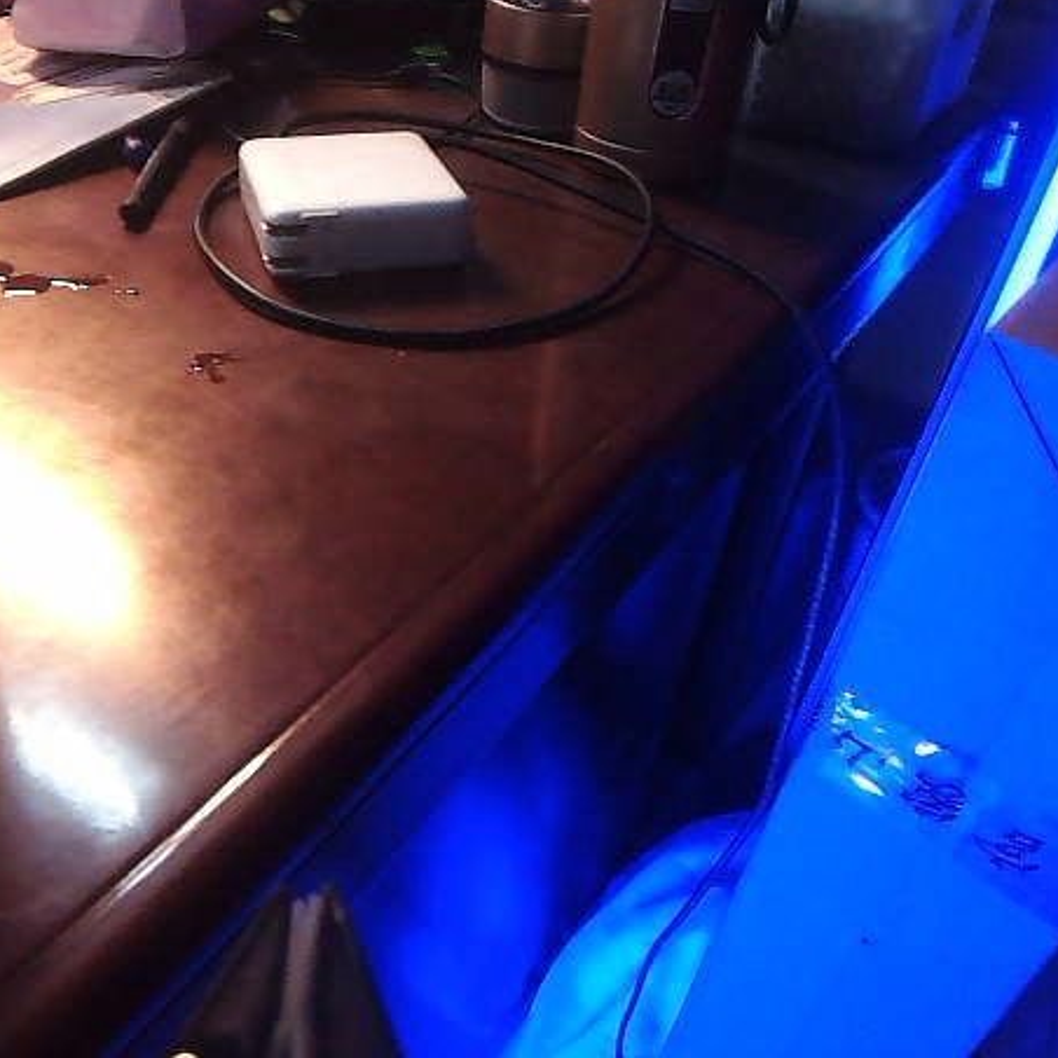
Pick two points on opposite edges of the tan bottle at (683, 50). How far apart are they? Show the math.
Real span ≈ 7.0 cm
Opposite edges: (589, 32), (747, 63)
Apparent span = √((747 - 589)² + (63 - 32)²) = 161 px
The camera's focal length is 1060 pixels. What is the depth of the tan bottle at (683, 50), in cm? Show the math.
Distance from the camera = focal length × real span / apparent span = 1060 × 7.0 / 161 = 46.1 cm
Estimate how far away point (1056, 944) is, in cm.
39.4
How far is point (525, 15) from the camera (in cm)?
50.3
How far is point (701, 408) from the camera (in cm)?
35.6
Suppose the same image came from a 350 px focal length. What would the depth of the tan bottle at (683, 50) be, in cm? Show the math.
Distance from the camera = focal length × real span / apparent span = 350 × 7.0 / 161 = 15.2 cm
